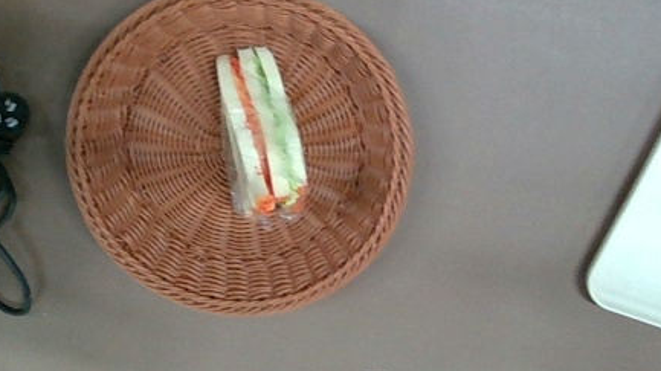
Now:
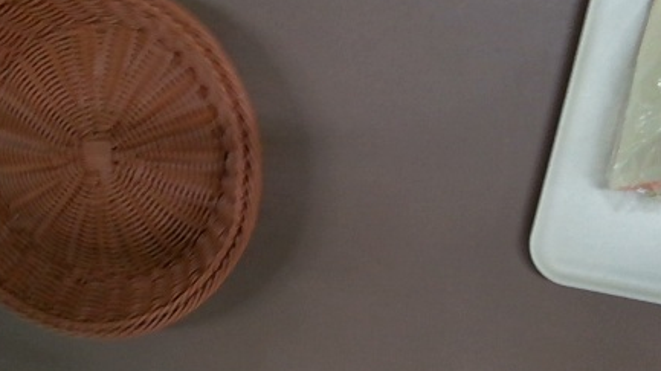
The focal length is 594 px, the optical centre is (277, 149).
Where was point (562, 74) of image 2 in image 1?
[645, 146]
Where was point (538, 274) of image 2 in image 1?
[586, 297]
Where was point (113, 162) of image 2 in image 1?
hidden
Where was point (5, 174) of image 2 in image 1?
[142, 151]
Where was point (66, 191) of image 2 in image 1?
[201, 176]
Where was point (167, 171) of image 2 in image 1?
hidden
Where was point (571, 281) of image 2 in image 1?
[610, 307]
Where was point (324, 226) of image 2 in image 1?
[425, 238]
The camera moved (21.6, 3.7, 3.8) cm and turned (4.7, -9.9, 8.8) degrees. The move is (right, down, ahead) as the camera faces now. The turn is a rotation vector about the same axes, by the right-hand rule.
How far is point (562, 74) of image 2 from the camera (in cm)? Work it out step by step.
Same point in image 1: (645, 146)
Lens distortion: small
With the camera's turn undone = (645, 146) rotated by (-4.7, 9.9, -8.8) degrees = (803, 125)
Shift in x = 803 - 562 = 241 px
Pixels from centre = 803 - 277 = 526 px
Depth = (focal length · move right - pixels from centre · move ahead) / shift = (594 · 21.6 - 526 · 3.8) / 241 = (12830.4 - 1998.8) / 241 = 10831.6 / 241 = 44.9 cm
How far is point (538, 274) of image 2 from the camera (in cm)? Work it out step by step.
Same point in image 1: (586, 297)
Lens distortion: small
With the camera's turn undone = (586, 297) rotated by (-4.7, 9.9, -8.8) degrees = (767, 306)
Shift in x = 767 - 538 = 229 px
Pixels from centre = 767 - 277 = 490 px
Depth = (focal length · move right - pixels from centre · move ahead) / shift = (594 · 21.6 - 490 · 3.8) / 229 = (12830.4 - 1862) / 229 = 10968.4 / 229 = 47.9 cm
